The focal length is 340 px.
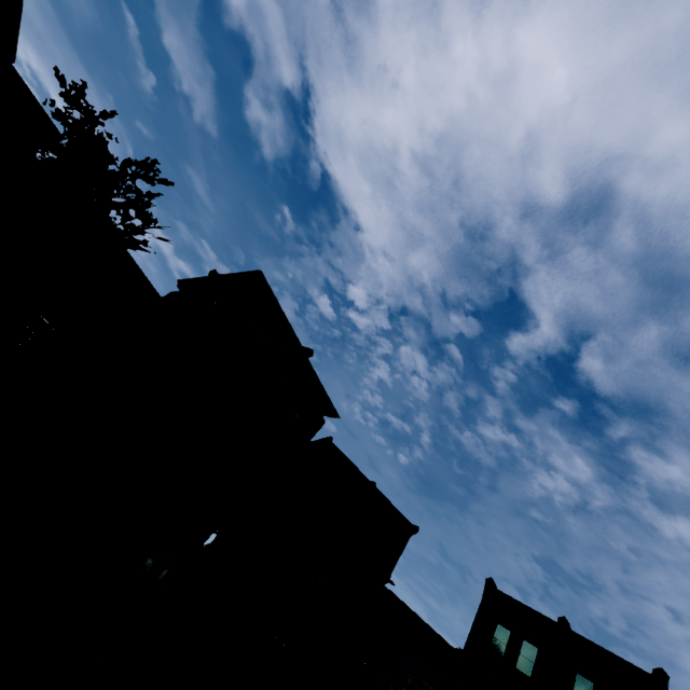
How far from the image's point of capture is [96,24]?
206 ft

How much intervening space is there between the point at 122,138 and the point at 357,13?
5886 cm

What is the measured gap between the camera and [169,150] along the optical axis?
75.1 metres

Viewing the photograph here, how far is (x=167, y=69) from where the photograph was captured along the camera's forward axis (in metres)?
70.2

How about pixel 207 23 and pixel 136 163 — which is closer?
pixel 136 163

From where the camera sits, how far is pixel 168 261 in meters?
79.6

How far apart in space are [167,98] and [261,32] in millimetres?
24923

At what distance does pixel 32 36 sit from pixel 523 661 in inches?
4161

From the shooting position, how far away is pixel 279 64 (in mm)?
77875

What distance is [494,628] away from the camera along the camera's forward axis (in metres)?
25.6

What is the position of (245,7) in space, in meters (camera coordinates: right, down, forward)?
(-20.72, -70.23, 71.69)

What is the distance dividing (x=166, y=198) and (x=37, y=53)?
93.4 feet

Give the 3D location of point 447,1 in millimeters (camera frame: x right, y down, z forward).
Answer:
(23819, -79438, 79812)

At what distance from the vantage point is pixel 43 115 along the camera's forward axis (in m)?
10.8

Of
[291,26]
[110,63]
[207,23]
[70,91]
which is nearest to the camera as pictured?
[70,91]

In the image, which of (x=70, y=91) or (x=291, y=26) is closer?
(x=70, y=91)

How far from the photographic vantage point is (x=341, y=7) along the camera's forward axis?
76750mm

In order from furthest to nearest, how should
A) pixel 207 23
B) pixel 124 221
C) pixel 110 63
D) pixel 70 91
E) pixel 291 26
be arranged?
pixel 291 26 > pixel 207 23 > pixel 110 63 > pixel 124 221 > pixel 70 91

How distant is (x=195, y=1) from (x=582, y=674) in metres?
110

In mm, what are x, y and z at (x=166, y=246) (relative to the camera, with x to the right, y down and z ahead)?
(-40825, -22571, 78938)

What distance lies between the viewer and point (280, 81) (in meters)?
79.3

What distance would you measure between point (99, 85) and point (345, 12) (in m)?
54.5
